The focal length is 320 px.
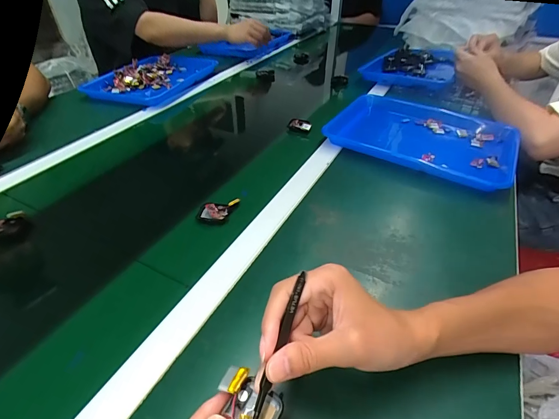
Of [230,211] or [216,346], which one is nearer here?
[216,346]

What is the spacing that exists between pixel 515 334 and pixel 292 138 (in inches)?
19.96

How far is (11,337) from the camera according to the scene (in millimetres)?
955

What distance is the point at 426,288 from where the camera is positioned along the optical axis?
1.285 feet

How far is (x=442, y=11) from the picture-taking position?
1.08 metres

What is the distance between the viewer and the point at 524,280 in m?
0.33

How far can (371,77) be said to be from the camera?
897 millimetres

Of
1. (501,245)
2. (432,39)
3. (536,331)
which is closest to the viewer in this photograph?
(536,331)

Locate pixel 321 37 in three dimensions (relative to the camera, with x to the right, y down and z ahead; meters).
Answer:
(0.178, -0.721, 1.358)

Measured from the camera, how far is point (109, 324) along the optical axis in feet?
1.18

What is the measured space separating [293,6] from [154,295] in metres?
1.15

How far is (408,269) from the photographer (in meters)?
0.41

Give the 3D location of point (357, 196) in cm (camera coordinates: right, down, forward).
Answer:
(12.7, -2.2, 52.5)

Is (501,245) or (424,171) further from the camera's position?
(424,171)

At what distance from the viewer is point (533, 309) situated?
29.3 cm

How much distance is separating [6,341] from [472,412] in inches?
46.98

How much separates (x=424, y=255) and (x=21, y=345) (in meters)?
1.16

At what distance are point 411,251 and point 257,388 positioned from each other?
11.33 inches

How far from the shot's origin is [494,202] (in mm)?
503

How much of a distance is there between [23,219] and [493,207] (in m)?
0.70

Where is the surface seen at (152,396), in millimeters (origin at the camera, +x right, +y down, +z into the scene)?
(-114, 169, 291)

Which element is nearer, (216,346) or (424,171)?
(216,346)

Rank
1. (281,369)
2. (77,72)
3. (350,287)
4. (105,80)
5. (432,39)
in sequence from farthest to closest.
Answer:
1. (77,72)
2. (432,39)
3. (105,80)
4. (350,287)
5. (281,369)
